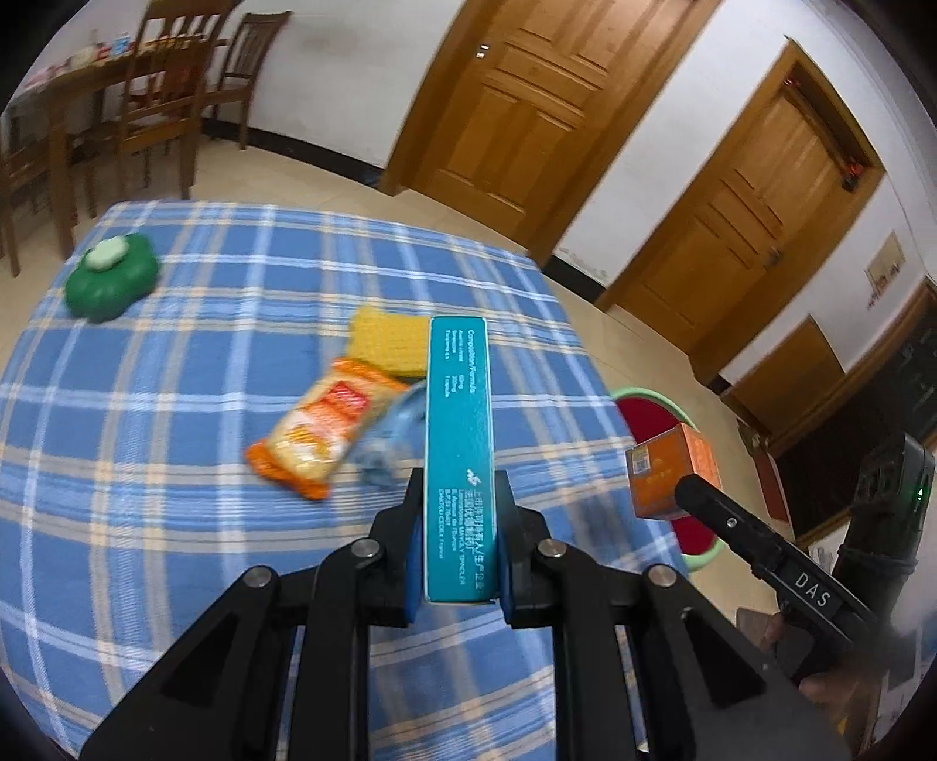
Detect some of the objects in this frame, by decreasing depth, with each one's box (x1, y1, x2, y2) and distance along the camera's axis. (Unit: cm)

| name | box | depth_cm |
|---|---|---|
| yellow sponge | [346, 306, 430, 378] | 24.6 |
| blue plastic object | [348, 381, 426, 488] | 19.8 |
| orange snack package | [245, 358, 408, 499] | 17.4 |

